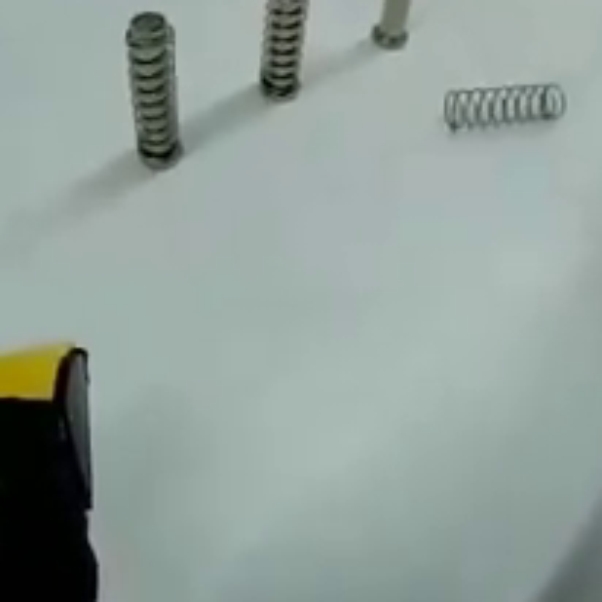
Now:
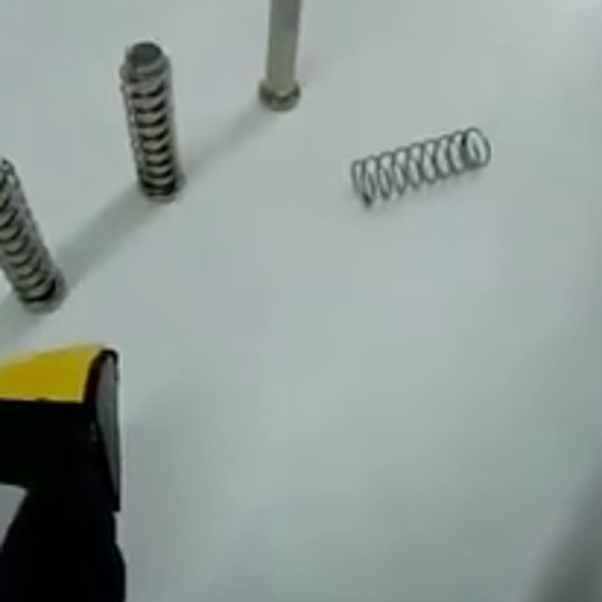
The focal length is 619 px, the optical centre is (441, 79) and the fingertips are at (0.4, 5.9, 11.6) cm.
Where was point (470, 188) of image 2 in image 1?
[544, 136]
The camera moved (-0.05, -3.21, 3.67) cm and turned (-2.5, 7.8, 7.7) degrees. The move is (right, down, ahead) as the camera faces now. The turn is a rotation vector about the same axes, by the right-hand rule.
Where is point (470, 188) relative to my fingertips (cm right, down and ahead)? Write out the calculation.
Same point in image 1: (544, 136)
Lens distortion: small
Without the rotation = (544, 136) rotated by (2.5, -7.8, -7.7) degrees = (464, 100)
Disparity in y = 100 - 188 = -88 px
Pixels from centre = 100 - 79 = 21 px
Depth = (focal length * move down - pixels from centre * move ahead) / disparity = (619 * (-3.21) - 21 * 3.67) / (-88) = (-1986.99 - 77.07) / (-88) = -2064.06 / (-88) = 23.5 cm
Right of the camera = (x - centre x) * depth / focal length = (470 - 441) * 23.5 / 619 = 1.1 cm
Down from the camera = (y - centre y) * depth / focal length = (188 - 79) * 23.5 / 619 = 4.1 cm
Offset = (right, down, depth) - fingertips = (1.1, 4.1, 23.5) - (0.4, 5.9, 11.6) = (0.7, -1.8, 11.9) cm
Between the fingers? no
